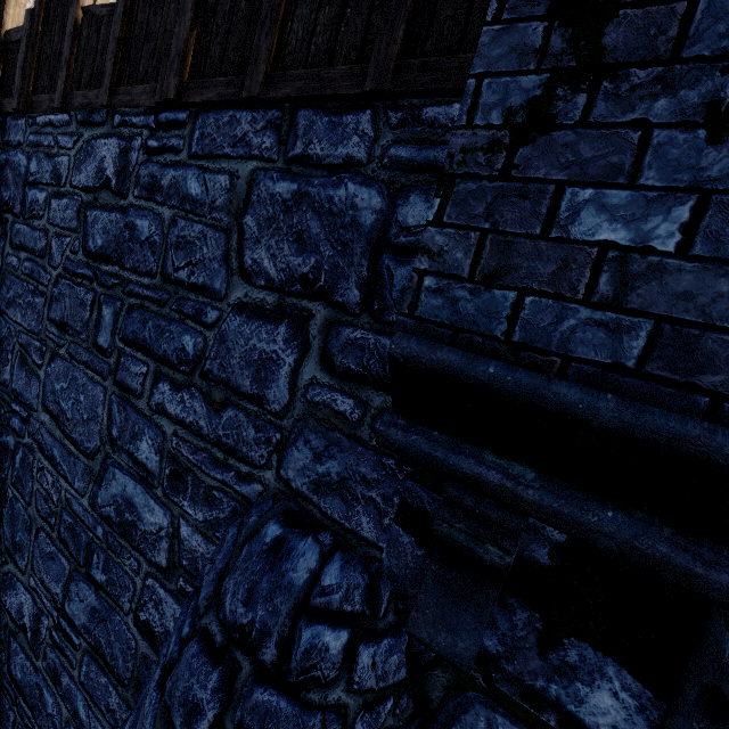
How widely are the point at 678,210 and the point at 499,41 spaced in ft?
2.95

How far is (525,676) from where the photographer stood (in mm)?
1697

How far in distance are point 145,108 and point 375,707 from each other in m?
4.68

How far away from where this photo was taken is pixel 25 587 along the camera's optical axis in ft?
13.7

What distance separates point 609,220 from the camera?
3.86ft

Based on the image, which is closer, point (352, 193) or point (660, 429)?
point (660, 429)

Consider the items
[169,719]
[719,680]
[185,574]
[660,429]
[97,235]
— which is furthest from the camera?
[97,235]

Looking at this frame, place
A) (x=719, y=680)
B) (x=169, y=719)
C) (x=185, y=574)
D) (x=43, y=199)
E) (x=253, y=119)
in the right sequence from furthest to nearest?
(x=43, y=199) > (x=185, y=574) > (x=253, y=119) > (x=169, y=719) > (x=719, y=680)

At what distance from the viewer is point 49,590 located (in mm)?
3895

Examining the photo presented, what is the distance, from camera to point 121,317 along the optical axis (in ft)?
11.0

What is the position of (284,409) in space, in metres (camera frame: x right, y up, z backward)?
(-0.53, -0.30, -2.42)

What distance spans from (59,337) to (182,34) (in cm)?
313

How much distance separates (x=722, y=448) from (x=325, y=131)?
2.48 m

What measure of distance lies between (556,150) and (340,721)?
8.38 ft

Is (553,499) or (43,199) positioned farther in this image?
(43,199)

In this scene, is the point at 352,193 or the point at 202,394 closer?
the point at 352,193

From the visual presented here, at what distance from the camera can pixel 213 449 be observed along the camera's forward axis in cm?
273

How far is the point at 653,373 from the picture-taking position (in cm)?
111

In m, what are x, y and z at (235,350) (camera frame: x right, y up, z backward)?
(-0.94, 0.10, -2.65)

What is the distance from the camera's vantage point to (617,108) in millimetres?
1174

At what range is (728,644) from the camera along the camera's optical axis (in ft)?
4.03

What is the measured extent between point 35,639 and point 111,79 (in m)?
5.85

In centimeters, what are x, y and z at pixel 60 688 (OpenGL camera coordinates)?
(-311, -332, -373)
